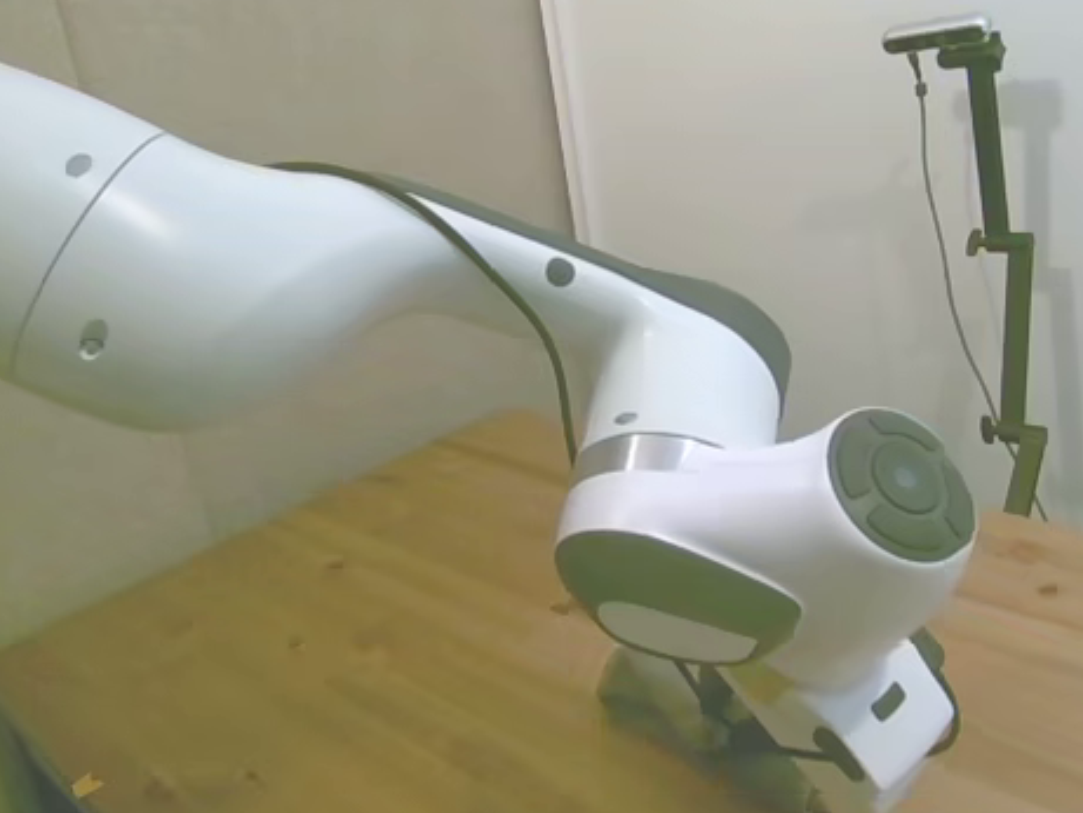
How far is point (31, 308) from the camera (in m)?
0.303
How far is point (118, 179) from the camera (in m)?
0.315
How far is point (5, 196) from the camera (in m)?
0.298
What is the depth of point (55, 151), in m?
0.308
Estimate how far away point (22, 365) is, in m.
0.315
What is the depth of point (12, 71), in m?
0.328
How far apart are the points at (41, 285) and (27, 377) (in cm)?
4.8
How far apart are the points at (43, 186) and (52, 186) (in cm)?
0.3
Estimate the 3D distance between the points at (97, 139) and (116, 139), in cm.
0.6
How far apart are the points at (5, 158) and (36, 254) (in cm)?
3.3
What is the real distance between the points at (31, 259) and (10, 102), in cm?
5.7
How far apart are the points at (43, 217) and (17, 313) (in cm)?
3.3
